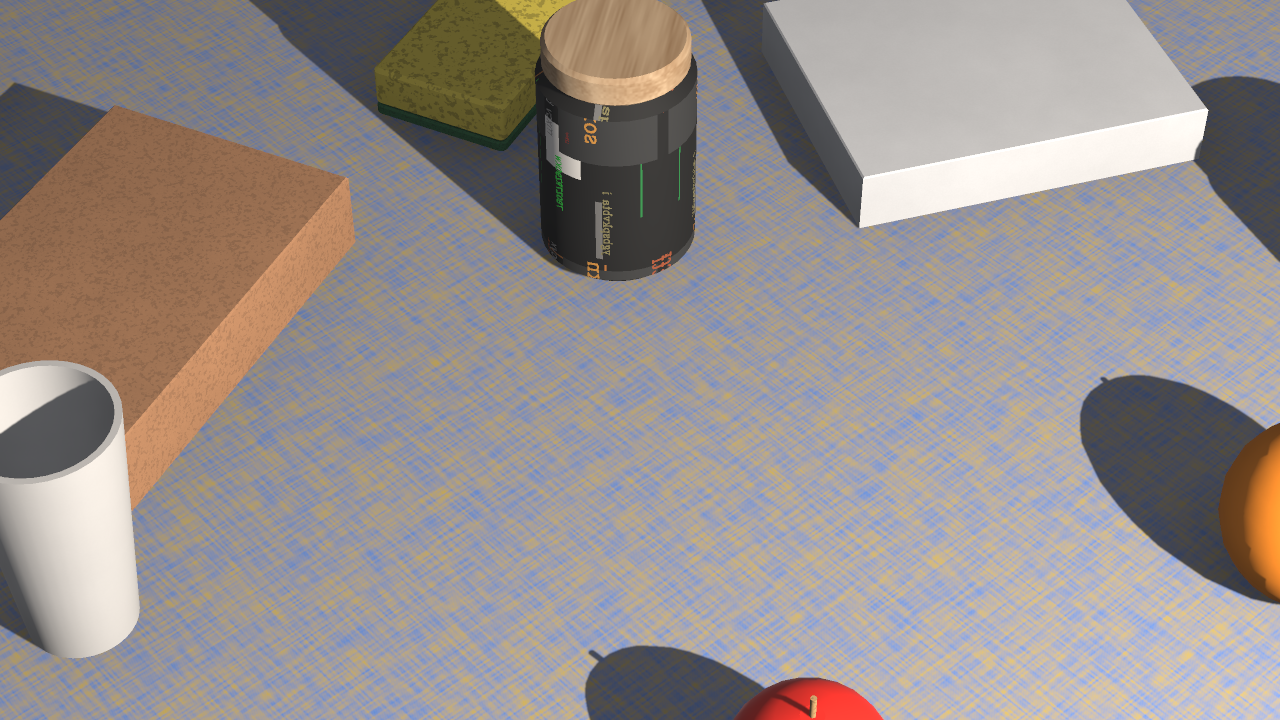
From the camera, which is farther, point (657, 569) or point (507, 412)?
point (507, 412)

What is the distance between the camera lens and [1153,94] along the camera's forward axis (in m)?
1.202

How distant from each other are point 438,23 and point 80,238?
234 mm

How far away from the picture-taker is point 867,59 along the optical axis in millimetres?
1223

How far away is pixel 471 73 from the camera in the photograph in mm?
1221

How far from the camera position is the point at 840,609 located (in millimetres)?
1011

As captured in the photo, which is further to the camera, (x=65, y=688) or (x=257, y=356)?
(x=257, y=356)

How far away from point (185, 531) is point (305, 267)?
5.94 inches

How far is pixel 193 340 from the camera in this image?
106.7 cm

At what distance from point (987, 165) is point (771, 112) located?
0.125m

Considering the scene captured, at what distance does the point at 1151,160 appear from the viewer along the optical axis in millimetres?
1207

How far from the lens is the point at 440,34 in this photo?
4.082 feet

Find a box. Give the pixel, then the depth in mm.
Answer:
(976, 97), 1201 mm

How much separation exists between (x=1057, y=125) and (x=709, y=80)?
0.608ft

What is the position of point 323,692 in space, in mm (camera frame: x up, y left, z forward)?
(-132, 126, 981)

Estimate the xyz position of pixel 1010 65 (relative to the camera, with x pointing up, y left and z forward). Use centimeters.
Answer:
(14.6, -18.3, 121.9)

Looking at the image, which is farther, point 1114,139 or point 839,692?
point 1114,139

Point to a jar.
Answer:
(616, 137)

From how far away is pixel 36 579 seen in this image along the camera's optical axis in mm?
953
